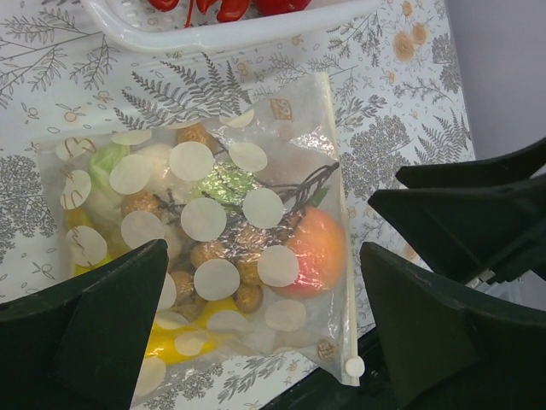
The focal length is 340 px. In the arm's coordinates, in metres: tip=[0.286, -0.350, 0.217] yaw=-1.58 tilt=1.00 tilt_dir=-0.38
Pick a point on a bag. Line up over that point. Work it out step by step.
Bag: pixel (241, 192)
Spot straight below the gripper: (205, 238)
Gap right in the image ≈ 0.027 m
Gap up in the image ≈ 0.031 m
Image right, in the arm's axes = (cos(yaw), sin(yaw)) = (cos(-1.58), sin(-1.58)) = (-0.009, -1.000)
Image up, in the arm's axes = (-sin(yaw), cos(yaw)) = (1.000, -0.009)
Move = gap right · image right + gap up · image up = 0.027 · (-0.009, -1.000) + 0.031 · (1.000, -0.009) = (0.031, -0.027) m
Goal = tip + move = (0.286, -0.350) + (0.031, -0.027) = (0.317, -0.377) m
Length of the move = √(0.031² + (-0.027)²) = 0.041 m
Already lined up (within 0.02 m)? 0.041 ≥ 0.02, so no
